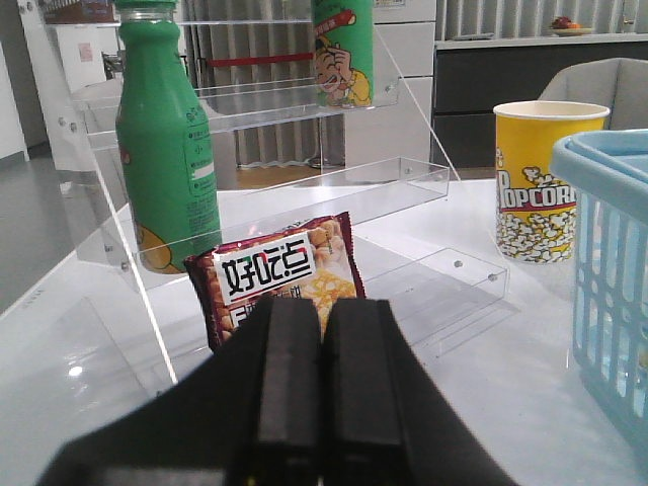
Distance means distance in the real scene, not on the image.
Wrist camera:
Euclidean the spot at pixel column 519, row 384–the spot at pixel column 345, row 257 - 171 millimeters
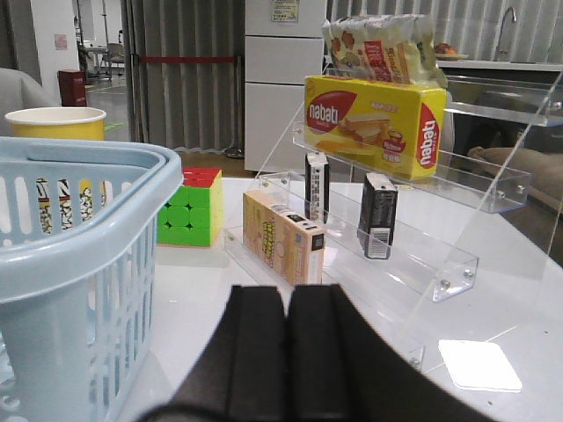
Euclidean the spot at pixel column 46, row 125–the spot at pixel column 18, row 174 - 163 millimeters
